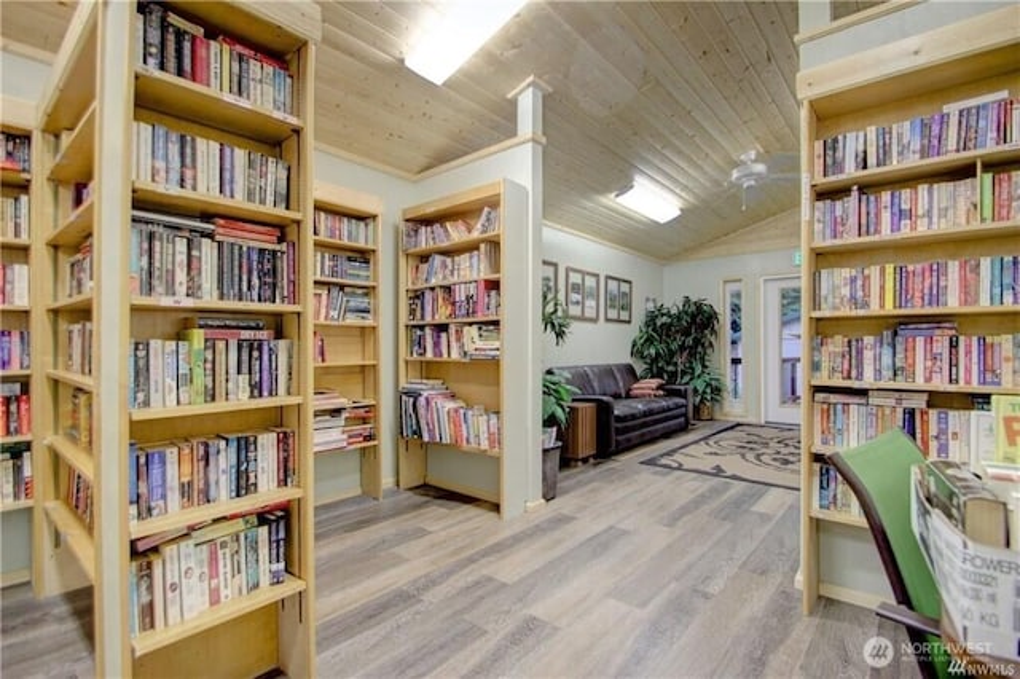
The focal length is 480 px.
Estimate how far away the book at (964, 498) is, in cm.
75.0
